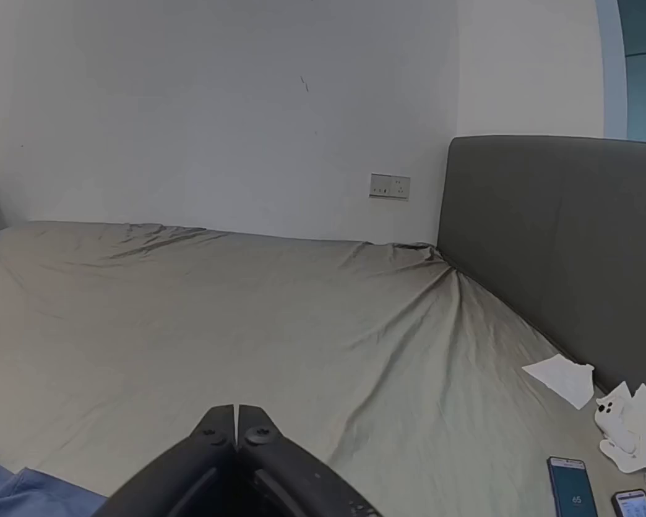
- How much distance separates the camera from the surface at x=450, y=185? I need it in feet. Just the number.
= 4.7
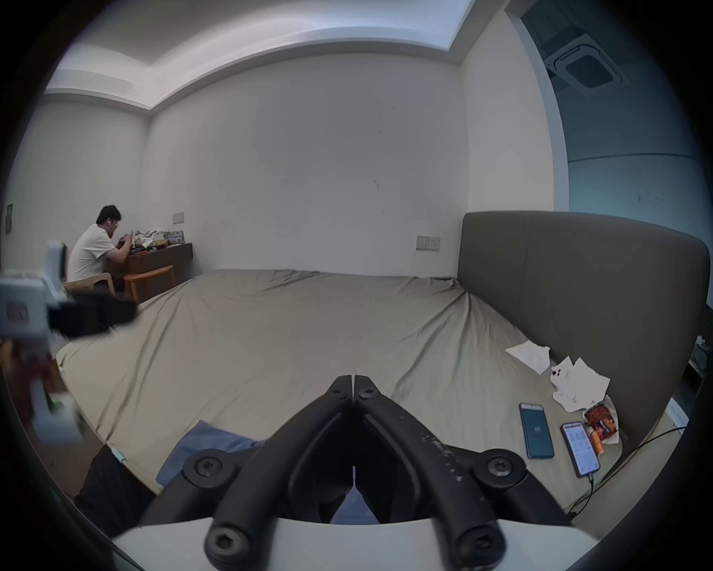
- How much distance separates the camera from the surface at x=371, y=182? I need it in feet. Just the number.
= 4.4
